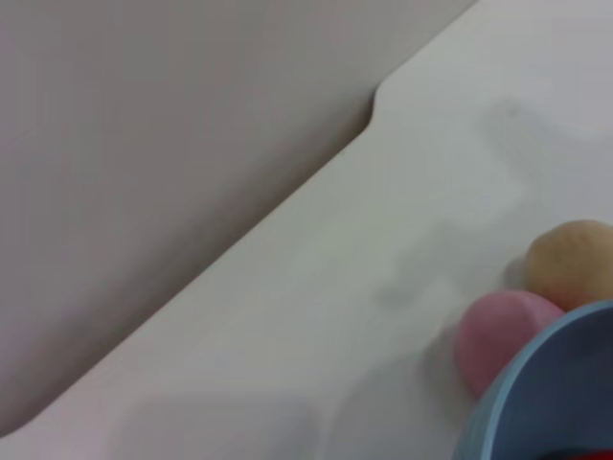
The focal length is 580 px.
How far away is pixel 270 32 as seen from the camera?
13.30 inches

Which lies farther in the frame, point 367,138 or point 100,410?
point 367,138

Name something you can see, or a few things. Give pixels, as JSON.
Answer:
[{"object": "blue bowl", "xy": [546, 382]}]

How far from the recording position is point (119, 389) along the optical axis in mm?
324

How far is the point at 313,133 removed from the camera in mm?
432

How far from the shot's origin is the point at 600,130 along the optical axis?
42.8cm

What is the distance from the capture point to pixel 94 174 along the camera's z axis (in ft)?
0.97

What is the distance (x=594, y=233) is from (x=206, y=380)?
8.89 inches

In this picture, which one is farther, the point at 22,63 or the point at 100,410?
the point at 100,410

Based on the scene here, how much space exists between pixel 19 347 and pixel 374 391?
19.5 centimetres

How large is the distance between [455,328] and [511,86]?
225 mm

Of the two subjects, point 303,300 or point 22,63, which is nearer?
point 22,63

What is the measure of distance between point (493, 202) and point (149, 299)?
237mm

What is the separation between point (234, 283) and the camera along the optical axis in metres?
0.36

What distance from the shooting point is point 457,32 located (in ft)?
1.66

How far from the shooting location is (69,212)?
29.7 cm

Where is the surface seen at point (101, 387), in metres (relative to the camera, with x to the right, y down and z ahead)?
(-0.110, 0.086, 0.326)

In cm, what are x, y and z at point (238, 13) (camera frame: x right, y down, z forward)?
(-3.3, -11.6, 31.1)
